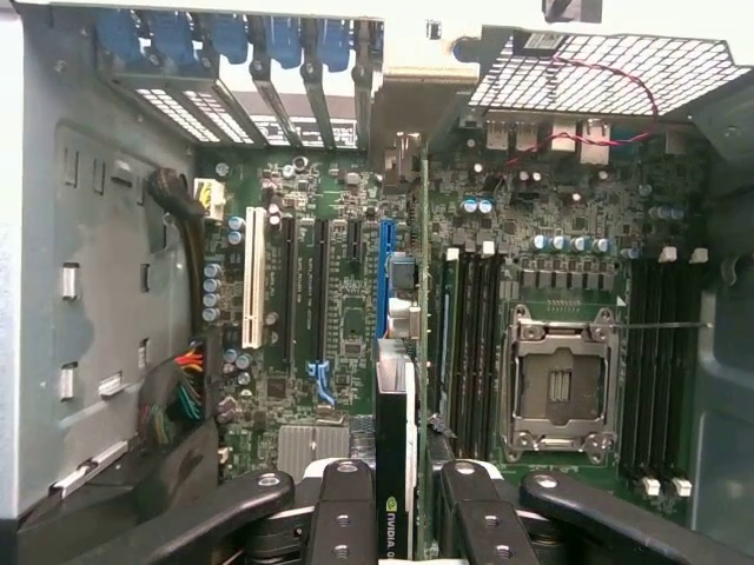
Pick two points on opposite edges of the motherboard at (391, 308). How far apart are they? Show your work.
Real size ≈ 31.4 cm
Edge pixels: (202, 296), (693, 329)
Size in the image = √((693 - 202)² + (329 - 296)²) = 492 px
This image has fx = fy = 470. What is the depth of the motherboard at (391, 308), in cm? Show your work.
Depth = focal length · real size / size in the image = 470 · 31.4 / 492 = 30.0 cm
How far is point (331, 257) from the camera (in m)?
0.29
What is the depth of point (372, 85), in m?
0.19
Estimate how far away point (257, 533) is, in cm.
9.2
